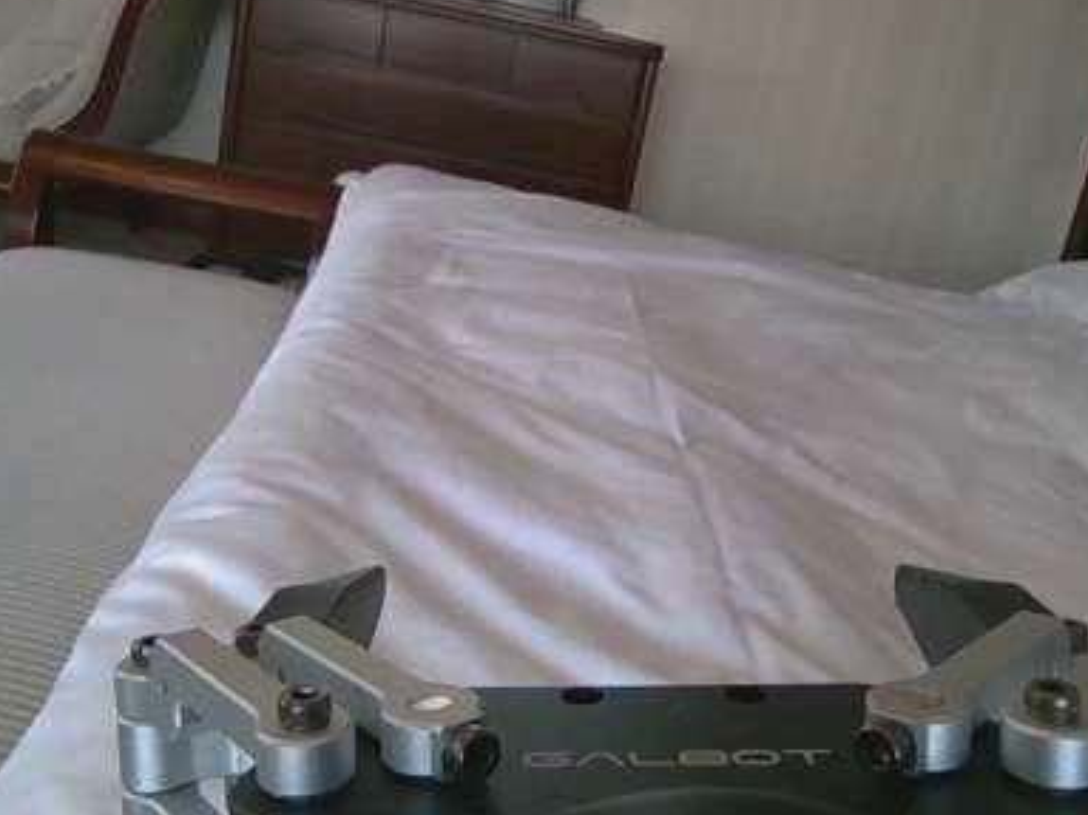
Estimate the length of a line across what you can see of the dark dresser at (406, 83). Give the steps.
Physical size ≈ 113.4 cm
Edge pixels: (231, 65), (649, 110)
Apparent size = √((649 - 231)² + (110 - 65)²) = 420 px
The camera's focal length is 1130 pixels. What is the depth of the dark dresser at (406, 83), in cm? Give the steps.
Distance from the camera = focal length · physical size / apparent size = 1130 · 113.4 / 420 = 305.1 cm
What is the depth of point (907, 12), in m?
3.548
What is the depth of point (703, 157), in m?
3.629
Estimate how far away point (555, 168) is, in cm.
312.4
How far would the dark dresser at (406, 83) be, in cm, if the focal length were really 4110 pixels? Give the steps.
Distance from the camera = focal length · physical size / apparent size = 4110 · 113.4 / 420 = 1109.7 cm
